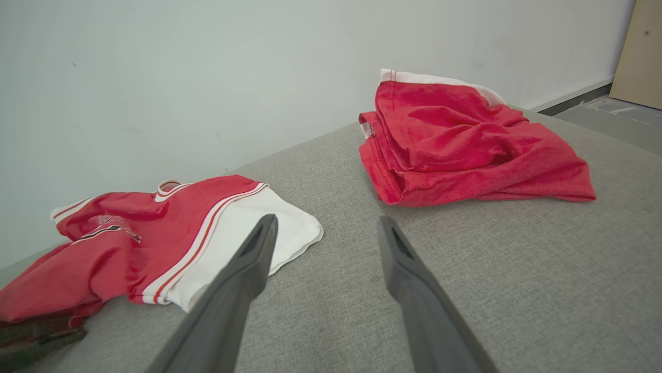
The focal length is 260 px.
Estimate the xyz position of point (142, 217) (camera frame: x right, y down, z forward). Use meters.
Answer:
(-0.238, 0.014, 0.325)

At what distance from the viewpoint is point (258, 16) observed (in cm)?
52.2

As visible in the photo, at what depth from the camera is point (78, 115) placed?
0.546m

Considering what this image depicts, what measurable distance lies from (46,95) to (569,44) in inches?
51.80

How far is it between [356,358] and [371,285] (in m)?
0.046

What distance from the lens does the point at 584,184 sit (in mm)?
175

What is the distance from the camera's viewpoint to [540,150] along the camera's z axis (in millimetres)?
173

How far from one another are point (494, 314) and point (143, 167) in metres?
0.756

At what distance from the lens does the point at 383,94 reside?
0.272m

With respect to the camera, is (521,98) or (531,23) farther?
(521,98)

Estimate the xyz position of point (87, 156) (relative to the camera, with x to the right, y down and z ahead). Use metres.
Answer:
(-0.570, -0.118, 0.592)

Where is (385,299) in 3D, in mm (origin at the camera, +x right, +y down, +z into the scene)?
(37, 60, 164)

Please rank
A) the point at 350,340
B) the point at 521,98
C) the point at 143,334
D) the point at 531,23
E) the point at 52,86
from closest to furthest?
1. the point at 350,340
2. the point at 143,334
3. the point at 52,86
4. the point at 531,23
5. the point at 521,98

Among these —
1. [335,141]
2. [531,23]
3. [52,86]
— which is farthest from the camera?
[531,23]

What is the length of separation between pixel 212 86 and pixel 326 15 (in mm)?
294

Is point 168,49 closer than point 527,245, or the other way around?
point 527,245

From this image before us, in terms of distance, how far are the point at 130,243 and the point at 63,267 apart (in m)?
0.051

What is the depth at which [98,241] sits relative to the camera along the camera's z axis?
9.06 inches

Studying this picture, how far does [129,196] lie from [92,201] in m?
0.045

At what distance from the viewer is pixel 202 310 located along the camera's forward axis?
67 millimetres

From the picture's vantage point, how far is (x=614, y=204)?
16.7 centimetres

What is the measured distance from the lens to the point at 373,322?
0.506 ft

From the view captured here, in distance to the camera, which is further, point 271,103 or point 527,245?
point 271,103
